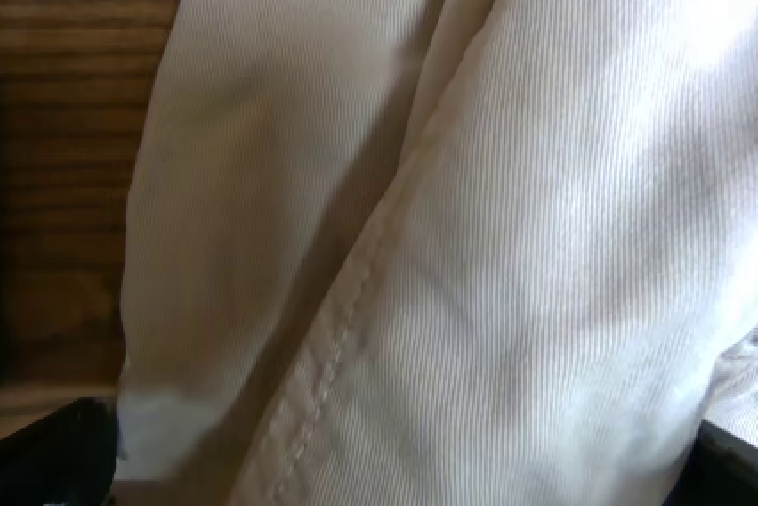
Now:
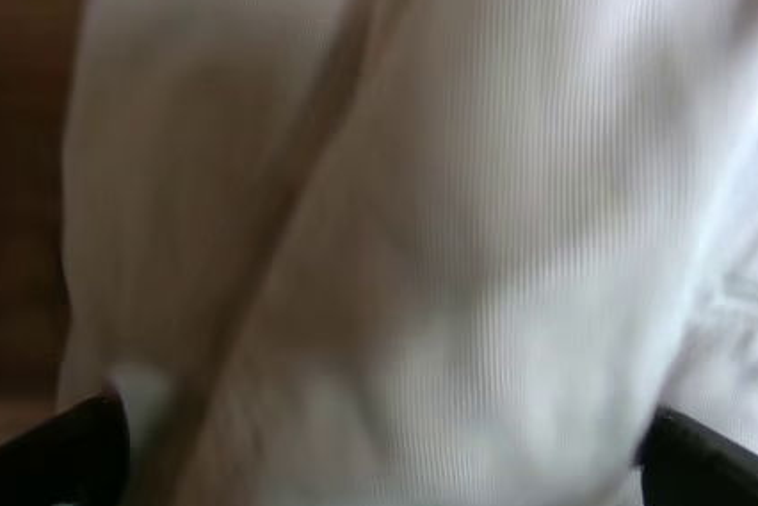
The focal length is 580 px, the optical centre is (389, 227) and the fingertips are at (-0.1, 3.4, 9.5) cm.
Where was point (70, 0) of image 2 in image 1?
[135, 60]
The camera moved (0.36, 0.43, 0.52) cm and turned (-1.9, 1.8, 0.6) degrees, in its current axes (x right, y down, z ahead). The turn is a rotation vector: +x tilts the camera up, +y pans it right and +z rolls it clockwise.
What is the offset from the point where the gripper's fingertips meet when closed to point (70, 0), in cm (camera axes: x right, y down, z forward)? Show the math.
Match in image 1: (135, 60)
Lens distortion: small
Corrected for the turn = (135, 60) rotated by (1.9, -1.8, -0.6) degrees = (108, 39)
Parallax in y = 39 − 0 = 39 px
Pixels from centre = 39 − 227 = -188 px
Depth = (focal length × move down − pixels from centre × move ahead) ÷ parallax = (580 × 0.43 − (-188) × 0.52) ÷ 39 = (249.4 − (-97.76)) ÷ 39 = 347.16 ÷ 39 = 8.9 cm
Right of the camera = (x − centre x) × depth ÷ focal length = (70 − 389) × 8.9 ÷ 580 = -4.9 cm
Down from the camera = (y − centre y) × depth ÷ focal length = (0 − 227) × 8.9 ÷ 580 = -3.5 cm
Offset = (right, down, depth) − fingertips = (-4.9, -3.5, 8.9) − (-0.1, 3.4, 9.5) = (-4.8, -6.9, -0.6) cm
Would closing now pinch that exact spot? no
